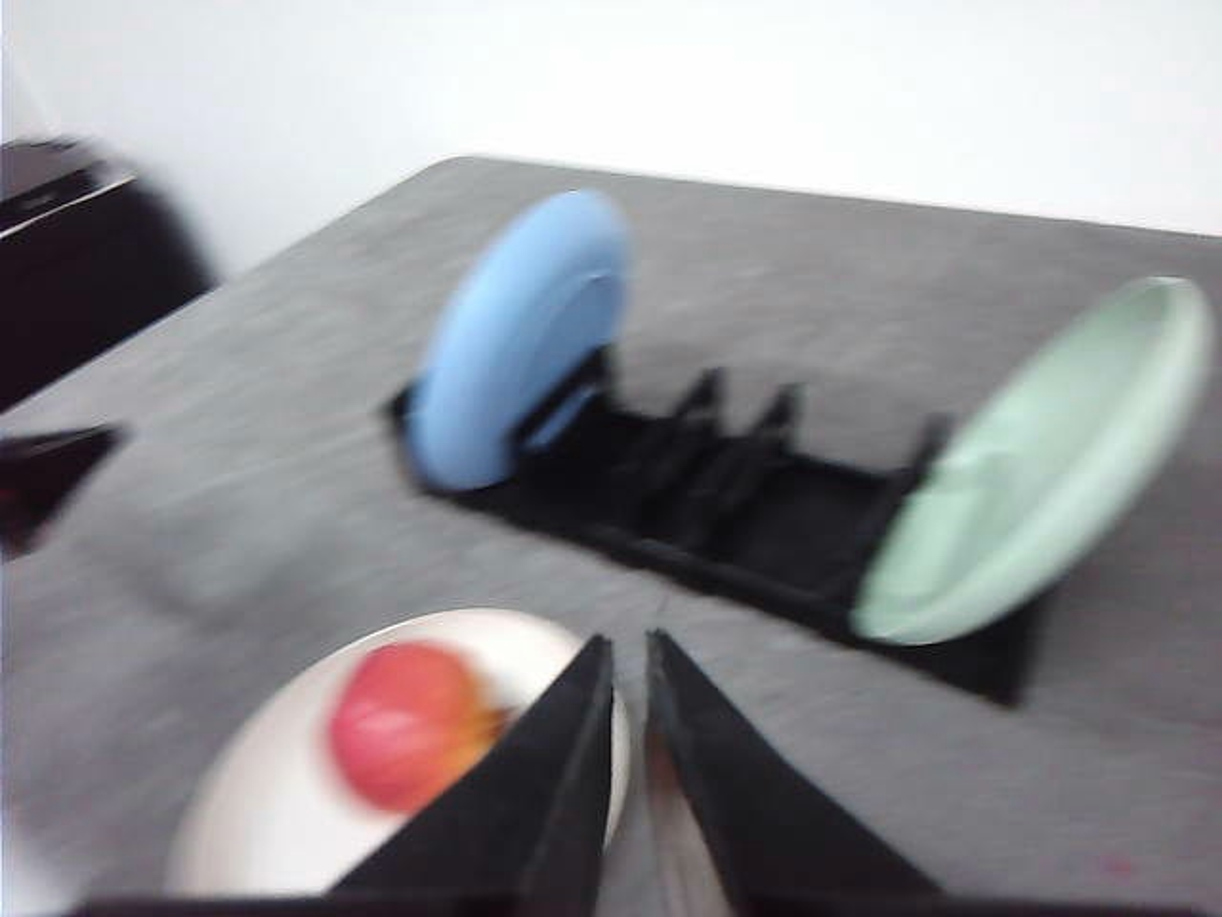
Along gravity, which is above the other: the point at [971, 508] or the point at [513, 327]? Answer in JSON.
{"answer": "point at [513, 327]"}

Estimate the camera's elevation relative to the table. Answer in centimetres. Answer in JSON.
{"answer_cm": 37.9}

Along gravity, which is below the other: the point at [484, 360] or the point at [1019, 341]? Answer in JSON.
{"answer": "point at [1019, 341]"}

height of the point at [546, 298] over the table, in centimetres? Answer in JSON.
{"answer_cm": 14.8}

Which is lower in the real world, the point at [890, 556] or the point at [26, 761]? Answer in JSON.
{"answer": "point at [26, 761]"}

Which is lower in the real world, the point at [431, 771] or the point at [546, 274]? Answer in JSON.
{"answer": "point at [431, 771]"}

